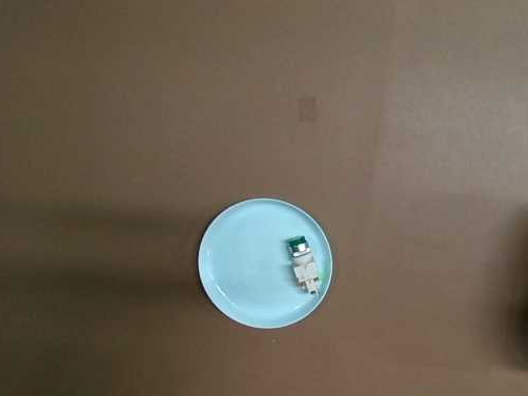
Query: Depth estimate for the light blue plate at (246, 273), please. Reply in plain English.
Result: From the viewpoint of this photo, the light blue plate at (246, 273) is 22.7 in away.
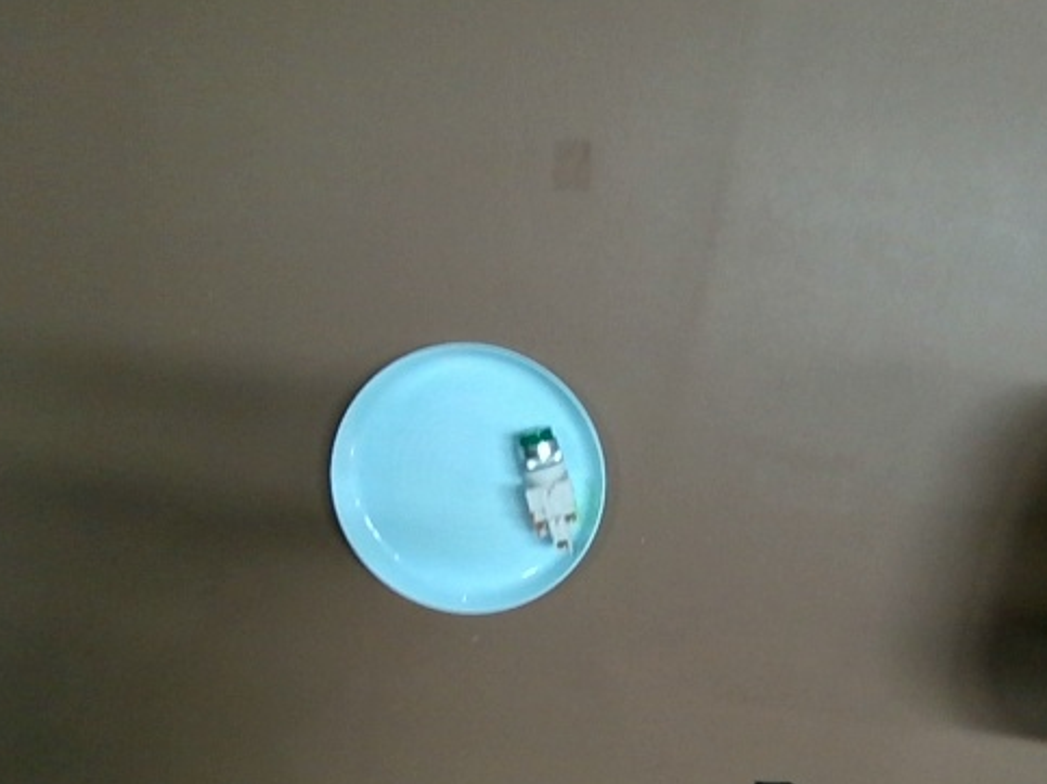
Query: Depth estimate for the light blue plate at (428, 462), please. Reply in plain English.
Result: From the viewpoint of this photo, the light blue plate at (428, 462) is 22.6 in away.
